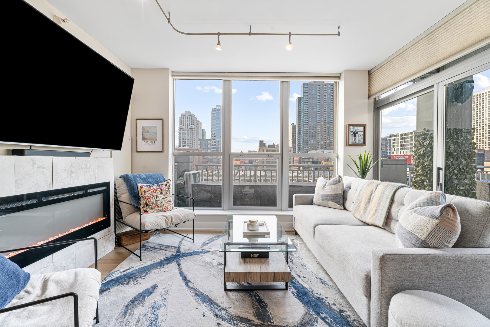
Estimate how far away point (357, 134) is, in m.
3.520
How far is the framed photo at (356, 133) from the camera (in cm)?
354.0
